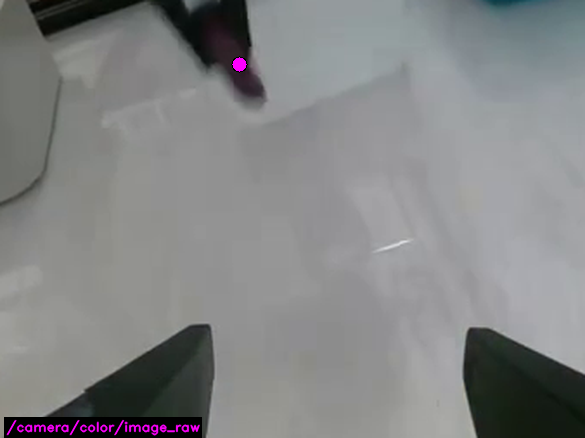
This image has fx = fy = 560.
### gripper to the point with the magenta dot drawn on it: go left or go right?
left

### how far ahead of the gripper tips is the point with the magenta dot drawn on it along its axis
123 millimetres

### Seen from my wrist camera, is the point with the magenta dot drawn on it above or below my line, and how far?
47 millimetres up

